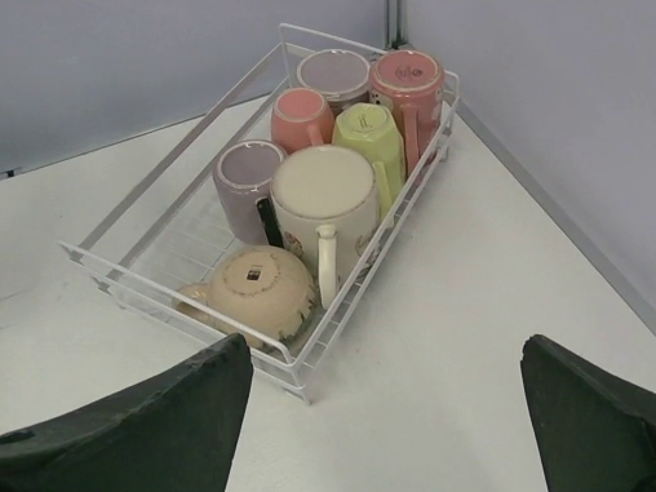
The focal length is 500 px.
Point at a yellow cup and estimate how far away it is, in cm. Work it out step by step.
Position in the image: (366, 127)
Edge pixels: (349, 107), (401, 187)
Size in pixels = √((401 - 349)² + (187 - 107)²) = 95 px
True size ≈ 10.0 cm
Distance = focal length × true size / size in pixels = 500 × 10.0 / 95 = 52.6 cm
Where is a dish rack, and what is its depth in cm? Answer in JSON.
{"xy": [164, 238], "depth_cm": 63.3}
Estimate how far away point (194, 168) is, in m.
0.697
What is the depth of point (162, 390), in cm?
9.9
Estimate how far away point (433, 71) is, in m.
0.556
